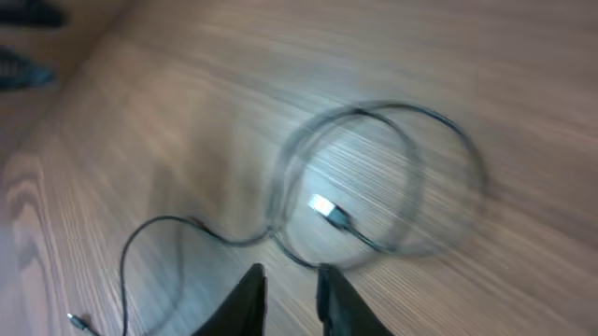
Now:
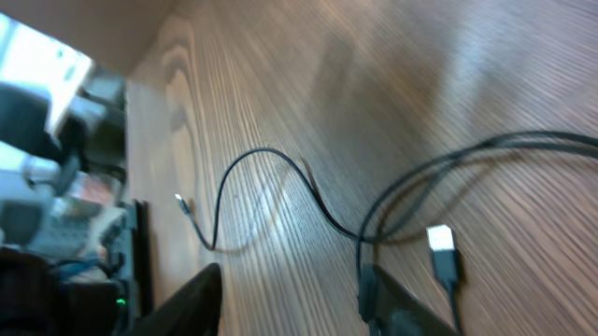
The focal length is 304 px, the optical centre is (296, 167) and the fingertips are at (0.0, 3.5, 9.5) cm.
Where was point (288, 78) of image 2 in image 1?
[130, 200]
